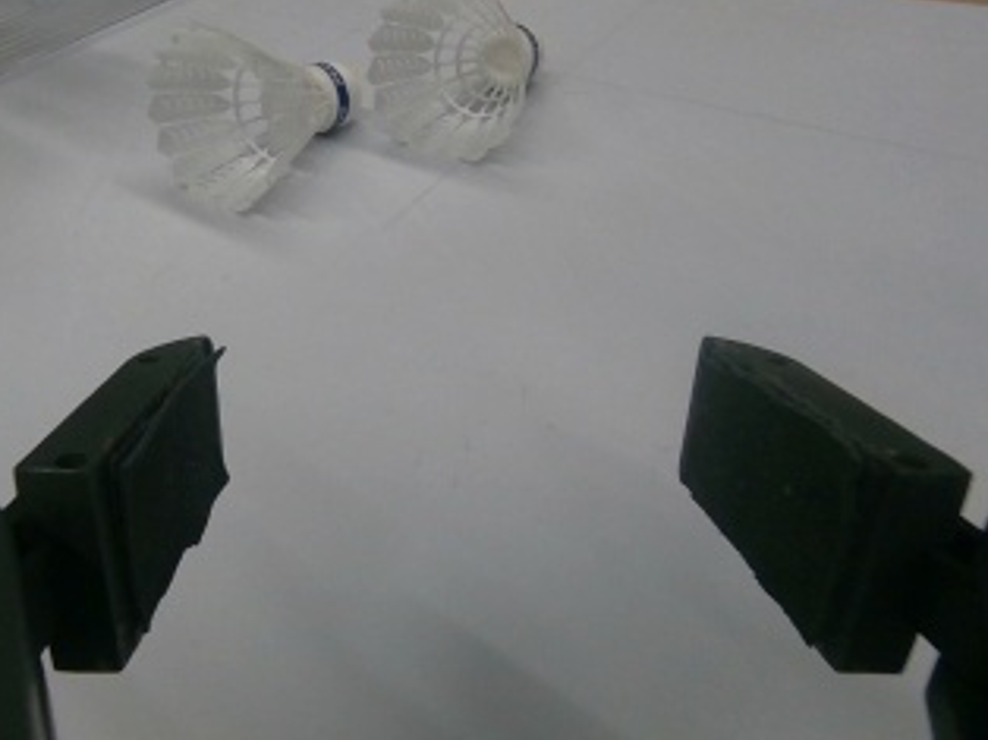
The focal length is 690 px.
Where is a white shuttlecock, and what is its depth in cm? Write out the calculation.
Location: (243, 105)
Edge pixels: (153, 99), (307, 144)
Size in the image = √((307 - 153)² + (144 - 99)²) = 160 px
True size ≈ 5.6 cm
Distance from the camera = focal length · true size / size in the image = 690 · 5.6 / 160 = 24.1 cm
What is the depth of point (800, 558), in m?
0.079
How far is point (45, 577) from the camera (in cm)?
6.6
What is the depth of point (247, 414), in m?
0.180
